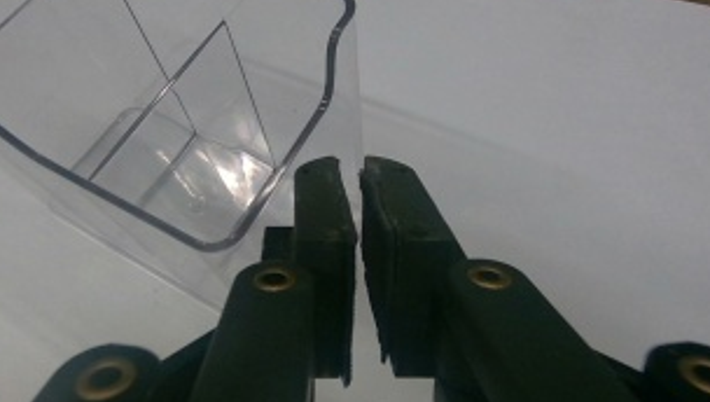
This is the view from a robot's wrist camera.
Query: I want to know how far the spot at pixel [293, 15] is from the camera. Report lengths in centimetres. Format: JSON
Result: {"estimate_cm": 12.1}
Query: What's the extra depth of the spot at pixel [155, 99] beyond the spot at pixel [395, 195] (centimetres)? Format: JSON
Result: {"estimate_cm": 13.2}
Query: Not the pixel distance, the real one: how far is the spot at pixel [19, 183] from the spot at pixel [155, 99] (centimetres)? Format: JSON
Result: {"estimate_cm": 6.9}
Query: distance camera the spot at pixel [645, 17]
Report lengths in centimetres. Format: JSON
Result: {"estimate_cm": 23.0}
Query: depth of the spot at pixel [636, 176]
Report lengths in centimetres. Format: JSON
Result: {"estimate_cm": 19.5}
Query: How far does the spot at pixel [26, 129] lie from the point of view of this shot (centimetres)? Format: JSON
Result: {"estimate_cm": 22.1}
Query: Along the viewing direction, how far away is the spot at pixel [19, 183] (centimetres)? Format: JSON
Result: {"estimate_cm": 20.8}
